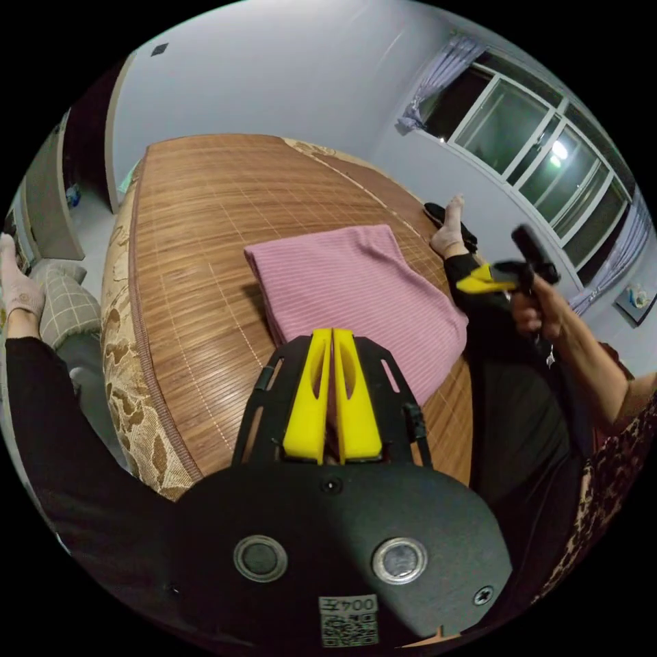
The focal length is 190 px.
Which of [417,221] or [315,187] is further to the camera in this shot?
[417,221]

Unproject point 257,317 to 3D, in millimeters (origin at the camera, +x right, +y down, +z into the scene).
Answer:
(-96, -22, 240)

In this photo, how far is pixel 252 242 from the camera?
0.304 meters

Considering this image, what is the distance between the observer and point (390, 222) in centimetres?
60.6

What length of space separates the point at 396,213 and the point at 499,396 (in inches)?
30.22

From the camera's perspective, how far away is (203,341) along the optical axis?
0.195 m

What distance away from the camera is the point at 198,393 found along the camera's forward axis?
0.167 metres

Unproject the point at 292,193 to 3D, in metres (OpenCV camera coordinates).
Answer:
(-0.111, -0.401, 0.461)

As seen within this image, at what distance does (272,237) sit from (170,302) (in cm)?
21.7

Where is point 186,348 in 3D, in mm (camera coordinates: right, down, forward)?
(-163, 16, 182)

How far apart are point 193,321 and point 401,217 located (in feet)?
2.740

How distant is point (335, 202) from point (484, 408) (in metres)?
0.684

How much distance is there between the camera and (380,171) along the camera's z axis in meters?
1.282

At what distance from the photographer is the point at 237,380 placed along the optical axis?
7.58 inches

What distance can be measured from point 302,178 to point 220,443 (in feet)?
2.505

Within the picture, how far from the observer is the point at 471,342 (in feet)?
1.383

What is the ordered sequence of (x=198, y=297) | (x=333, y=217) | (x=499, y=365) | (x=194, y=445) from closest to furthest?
(x=194, y=445), (x=198, y=297), (x=499, y=365), (x=333, y=217)

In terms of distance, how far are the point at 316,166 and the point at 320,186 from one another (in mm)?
303

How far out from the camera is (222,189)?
1.179ft

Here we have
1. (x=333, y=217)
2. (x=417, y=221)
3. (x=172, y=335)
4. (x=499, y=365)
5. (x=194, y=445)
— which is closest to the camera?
(x=194, y=445)

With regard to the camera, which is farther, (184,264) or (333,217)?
(333,217)

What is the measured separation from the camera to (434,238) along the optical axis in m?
0.672

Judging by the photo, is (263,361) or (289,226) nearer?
(263,361)
